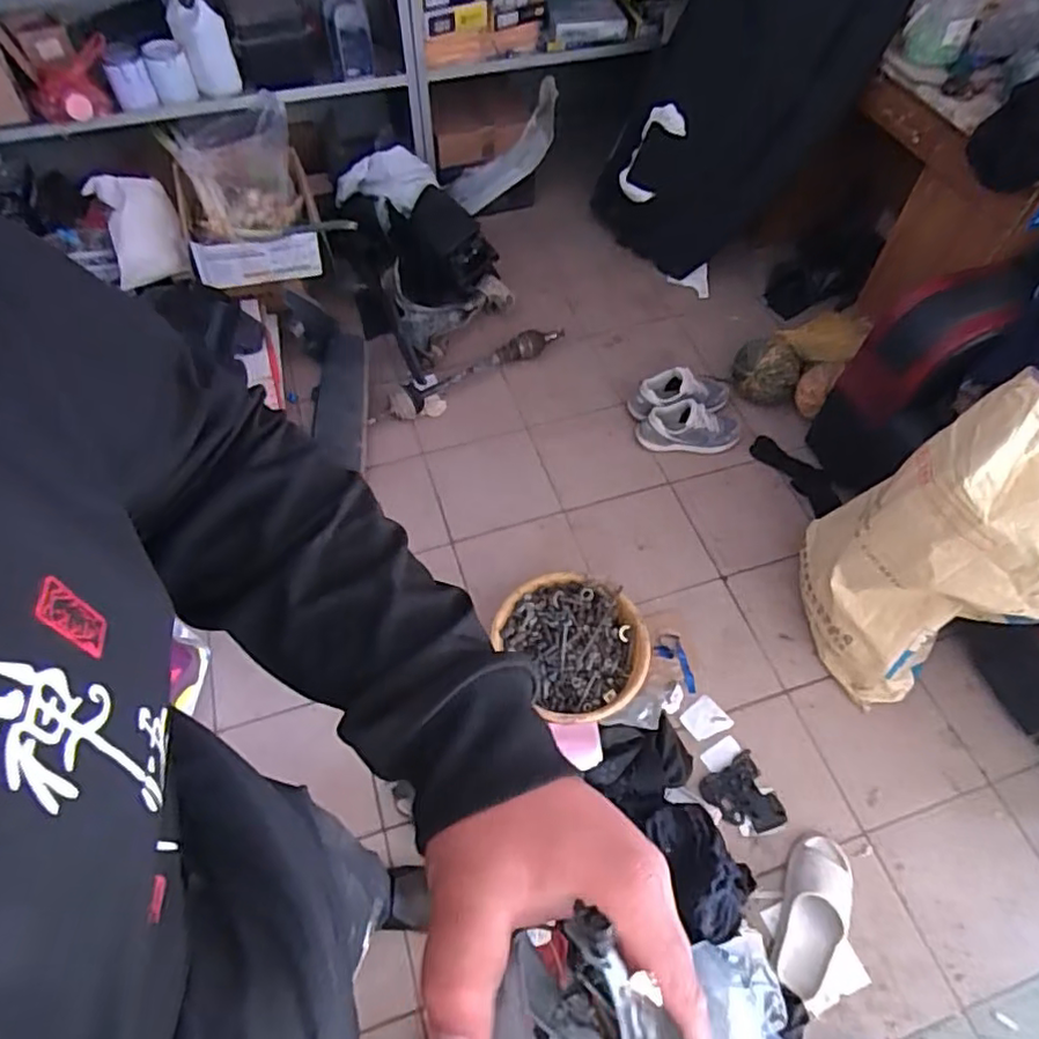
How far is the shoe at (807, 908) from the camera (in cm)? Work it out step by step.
Opposite edges: (826, 836), (800, 999)
Actual size across the view ≈ 30.5 cm
Size in pixels = √((826 − 800)² + (999 − 836)²) = 165 px
Focal length ≈ 680 px
Depth = focal length × actual size / size in pixels = 680 × 30.5 / 165 = 125.7 cm
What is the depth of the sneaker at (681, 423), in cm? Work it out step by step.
Opposite edges: (635, 426), (739, 431)
Actual size across the view ≈ 27.8 cm
Size in pixels = √((739 − 635)² + (431 − 426)²) = 104 px
Depth = focal length × actual size / size in pixels = 680 × 27.8 / 104 = 181.8 cm
